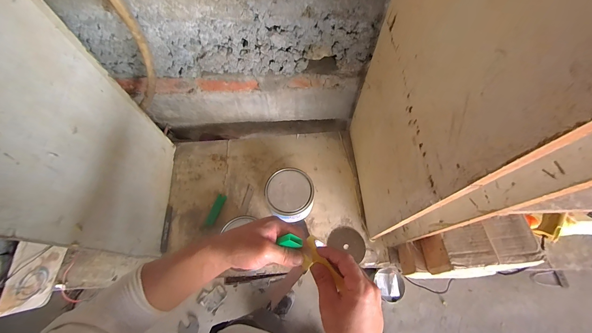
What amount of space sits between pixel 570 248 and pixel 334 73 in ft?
2.570

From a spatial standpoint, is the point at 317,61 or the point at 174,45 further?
the point at 317,61

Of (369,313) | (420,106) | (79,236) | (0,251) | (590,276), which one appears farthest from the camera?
(590,276)

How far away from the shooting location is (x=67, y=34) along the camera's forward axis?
44.6cm

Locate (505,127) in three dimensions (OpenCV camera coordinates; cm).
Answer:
(18.4, -3.5, 22.5)

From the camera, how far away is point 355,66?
65.1cm

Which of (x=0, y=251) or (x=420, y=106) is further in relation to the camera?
(x=0, y=251)

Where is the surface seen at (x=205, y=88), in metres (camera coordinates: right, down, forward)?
(-0.250, -0.216, 0.710)

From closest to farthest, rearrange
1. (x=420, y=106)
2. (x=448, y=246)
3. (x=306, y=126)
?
(x=420, y=106) < (x=448, y=246) < (x=306, y=126)

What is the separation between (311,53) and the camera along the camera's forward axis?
0.633 meters

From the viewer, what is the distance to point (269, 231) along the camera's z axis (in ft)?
1.081

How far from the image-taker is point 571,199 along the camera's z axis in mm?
331

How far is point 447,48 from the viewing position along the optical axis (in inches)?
11.99

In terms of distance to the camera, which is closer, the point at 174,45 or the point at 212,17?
the point at 212,17

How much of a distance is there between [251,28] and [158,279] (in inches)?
19.92

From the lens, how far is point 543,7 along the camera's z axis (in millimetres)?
187

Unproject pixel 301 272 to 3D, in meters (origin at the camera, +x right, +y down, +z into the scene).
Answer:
(0.007, 0.134, 0.325)

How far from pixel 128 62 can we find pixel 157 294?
22.11 inches

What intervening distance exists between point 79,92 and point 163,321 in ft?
3.764

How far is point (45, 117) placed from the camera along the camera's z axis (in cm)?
40.2

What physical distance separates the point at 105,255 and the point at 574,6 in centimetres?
96.5

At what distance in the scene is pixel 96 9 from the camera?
1.666ft

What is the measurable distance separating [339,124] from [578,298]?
1.464 meters
